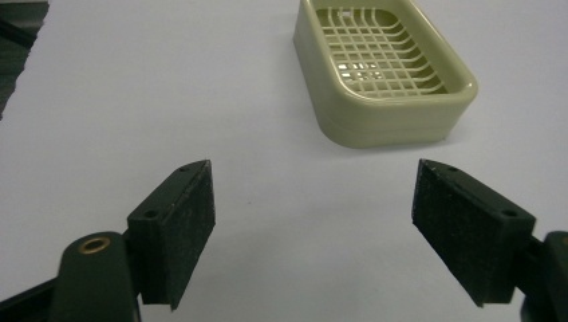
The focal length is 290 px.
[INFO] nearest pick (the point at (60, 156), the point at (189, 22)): the point at (60, 156)
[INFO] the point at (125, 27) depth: 21.4 cm
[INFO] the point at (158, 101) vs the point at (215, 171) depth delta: 2.3 cm
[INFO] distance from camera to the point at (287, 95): 18.7 cm
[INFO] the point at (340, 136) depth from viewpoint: 16.5 cm
